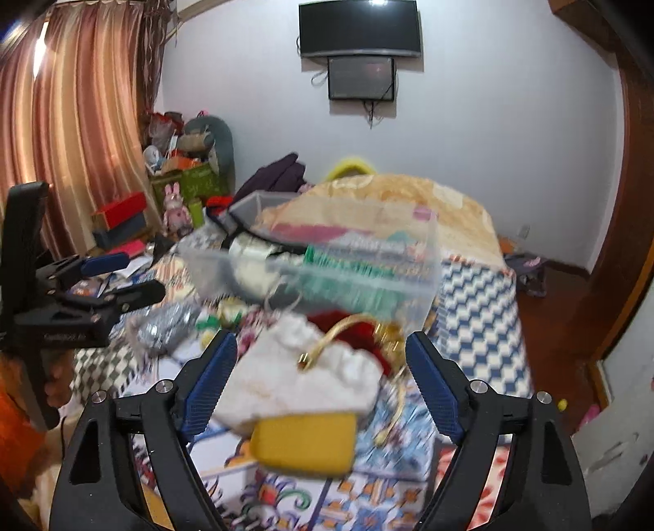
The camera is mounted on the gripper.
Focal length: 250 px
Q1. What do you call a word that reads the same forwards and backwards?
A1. It is called a palindrome.

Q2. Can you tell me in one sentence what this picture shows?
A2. A black gripper with blue pads reaches toward a cluttered, patchwork-covered surface holding a clear plastic bin, a white cloth and a yellow block, in a room with striped curtains and a screen on the wall.

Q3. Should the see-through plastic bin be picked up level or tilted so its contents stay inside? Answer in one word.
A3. Level

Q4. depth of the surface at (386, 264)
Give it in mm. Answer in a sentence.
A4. It's 319 mm away.

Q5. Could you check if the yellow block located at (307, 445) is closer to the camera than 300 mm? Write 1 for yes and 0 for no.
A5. 1

